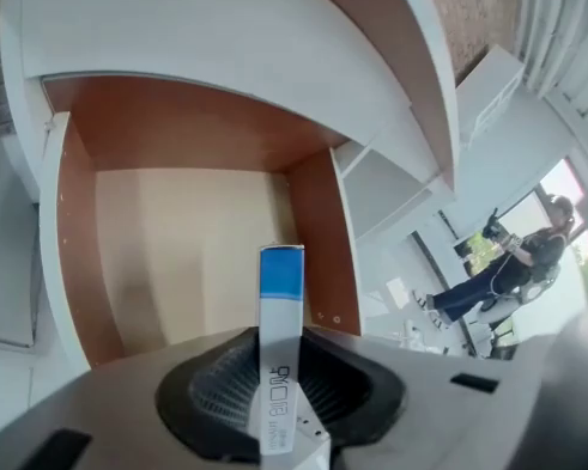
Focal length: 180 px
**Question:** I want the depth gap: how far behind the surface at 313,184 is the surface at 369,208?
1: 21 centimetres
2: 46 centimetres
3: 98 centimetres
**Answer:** 2

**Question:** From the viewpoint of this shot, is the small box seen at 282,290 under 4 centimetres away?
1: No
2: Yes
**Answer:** 1

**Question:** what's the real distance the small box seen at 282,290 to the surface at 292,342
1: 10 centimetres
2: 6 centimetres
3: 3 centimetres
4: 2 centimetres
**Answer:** 3

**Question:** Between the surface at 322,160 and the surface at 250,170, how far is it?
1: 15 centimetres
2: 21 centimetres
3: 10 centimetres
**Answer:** 3

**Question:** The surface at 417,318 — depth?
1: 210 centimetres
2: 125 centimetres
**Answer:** 2

